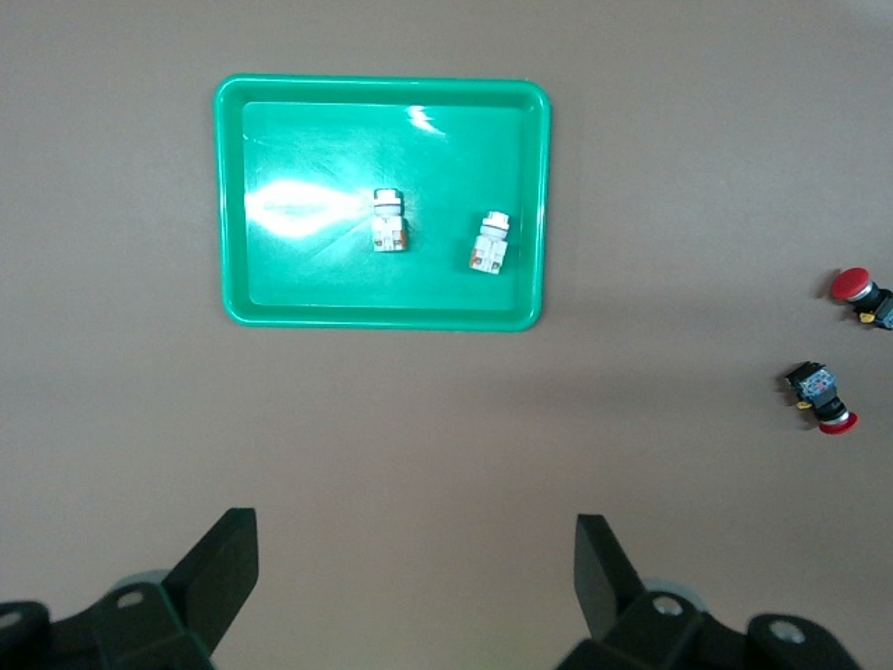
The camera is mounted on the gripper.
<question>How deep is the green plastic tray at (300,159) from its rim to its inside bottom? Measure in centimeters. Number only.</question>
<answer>2</answer>
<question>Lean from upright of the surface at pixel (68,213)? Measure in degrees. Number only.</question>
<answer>90</answer>
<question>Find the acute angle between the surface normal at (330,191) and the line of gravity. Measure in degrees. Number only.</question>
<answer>0</answer>
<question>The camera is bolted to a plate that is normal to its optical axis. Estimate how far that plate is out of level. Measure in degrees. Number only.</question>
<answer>10</answer>
